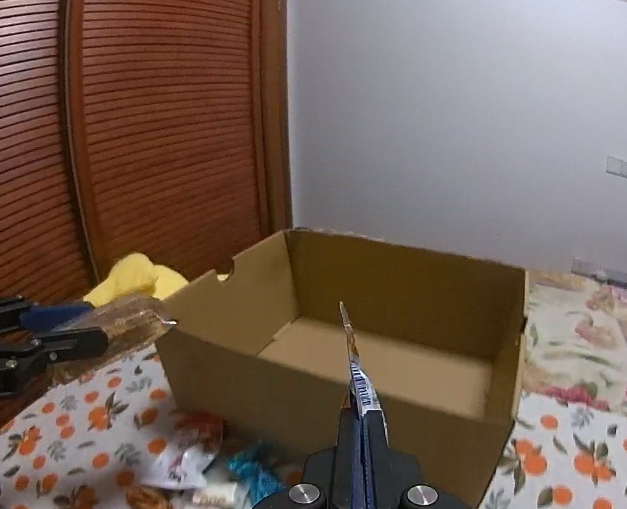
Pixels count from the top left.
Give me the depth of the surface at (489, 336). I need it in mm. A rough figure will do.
395 millimetres
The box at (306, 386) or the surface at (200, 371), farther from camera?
the surface at (200, 371)
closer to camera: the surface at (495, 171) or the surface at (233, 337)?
the surface at (233, 337)
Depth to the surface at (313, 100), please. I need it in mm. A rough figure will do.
2228 millimetres
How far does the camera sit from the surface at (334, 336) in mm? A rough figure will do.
477 millimetres
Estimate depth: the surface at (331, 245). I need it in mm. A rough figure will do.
470 millimetres
